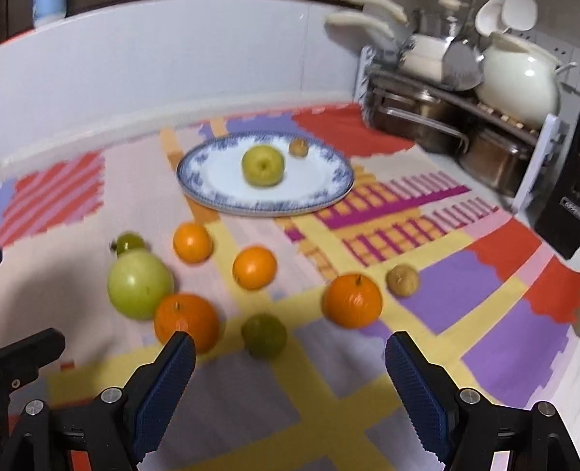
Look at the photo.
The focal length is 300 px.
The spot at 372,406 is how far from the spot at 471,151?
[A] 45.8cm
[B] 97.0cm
[A] 45.8cm
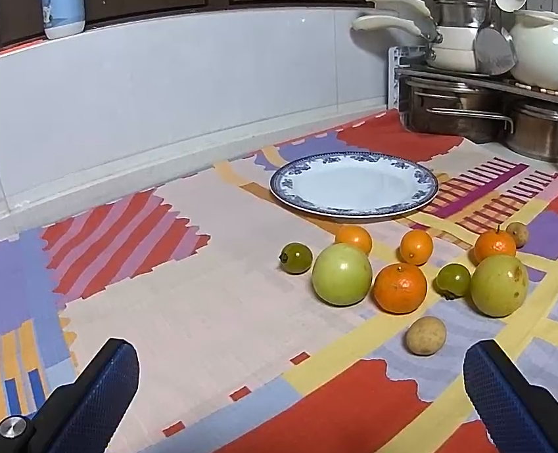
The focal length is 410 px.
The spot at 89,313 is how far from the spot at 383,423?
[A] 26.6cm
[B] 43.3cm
[A] 26.6cm
